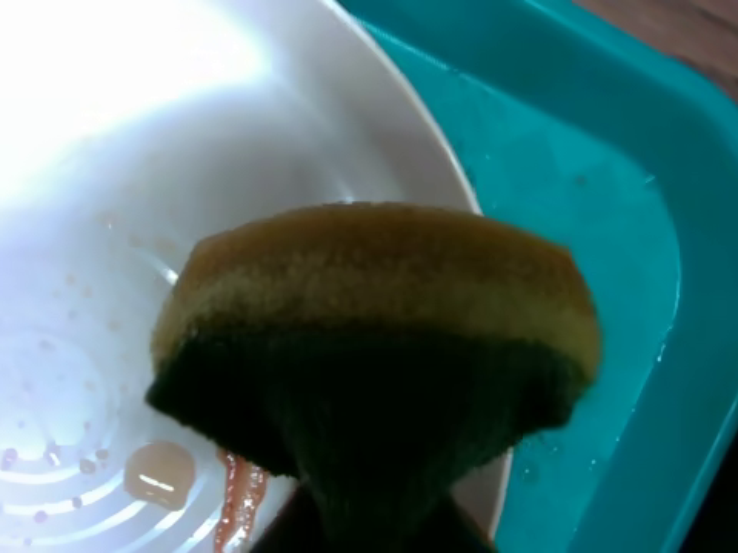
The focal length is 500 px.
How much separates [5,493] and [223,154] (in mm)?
84

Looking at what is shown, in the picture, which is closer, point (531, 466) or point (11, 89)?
point (11, 89)

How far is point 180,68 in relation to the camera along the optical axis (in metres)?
0.097

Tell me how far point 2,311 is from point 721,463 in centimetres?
15.7

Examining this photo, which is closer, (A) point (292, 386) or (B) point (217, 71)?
(A) point (292, 386)

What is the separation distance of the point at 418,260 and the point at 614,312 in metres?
0.077

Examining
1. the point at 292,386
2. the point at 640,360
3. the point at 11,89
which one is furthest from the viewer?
the point at 640,360

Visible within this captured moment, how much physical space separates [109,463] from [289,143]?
0.077 meters

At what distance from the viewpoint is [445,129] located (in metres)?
0.108

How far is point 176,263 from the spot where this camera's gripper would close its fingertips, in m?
0.054

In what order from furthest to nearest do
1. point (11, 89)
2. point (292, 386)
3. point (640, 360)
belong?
point (640, 360)
point (11, 89)
point (292, 386)

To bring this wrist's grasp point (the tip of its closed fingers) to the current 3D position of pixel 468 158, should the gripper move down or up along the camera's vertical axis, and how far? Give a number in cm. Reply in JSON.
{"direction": "up", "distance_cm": 6.0}

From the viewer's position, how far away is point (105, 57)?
0.094 m

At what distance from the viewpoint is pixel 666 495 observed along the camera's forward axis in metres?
0.116

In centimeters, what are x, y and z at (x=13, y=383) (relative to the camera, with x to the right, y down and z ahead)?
(-7.2, 2.2, 10.1)

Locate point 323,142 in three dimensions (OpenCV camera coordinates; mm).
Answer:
(-9, -28, 102)

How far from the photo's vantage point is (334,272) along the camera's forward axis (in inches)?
2.56

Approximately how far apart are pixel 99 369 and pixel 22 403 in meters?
0.017

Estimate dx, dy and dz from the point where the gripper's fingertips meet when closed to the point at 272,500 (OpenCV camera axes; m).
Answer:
(-0.021, 0.014, 0.014)

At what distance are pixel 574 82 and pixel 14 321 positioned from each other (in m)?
0.125

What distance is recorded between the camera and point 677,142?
4.23 inches

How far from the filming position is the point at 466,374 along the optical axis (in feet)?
0.213

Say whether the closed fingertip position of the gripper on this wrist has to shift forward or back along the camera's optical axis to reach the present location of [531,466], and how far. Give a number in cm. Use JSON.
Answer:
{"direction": "forward", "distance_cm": 2.8}

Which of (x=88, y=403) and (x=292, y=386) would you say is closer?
(x=292, y=386)

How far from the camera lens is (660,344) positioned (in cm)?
12.2

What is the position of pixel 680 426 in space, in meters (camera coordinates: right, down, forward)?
(0.074, 0.036, 0.117)

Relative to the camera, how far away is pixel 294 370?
66 mm
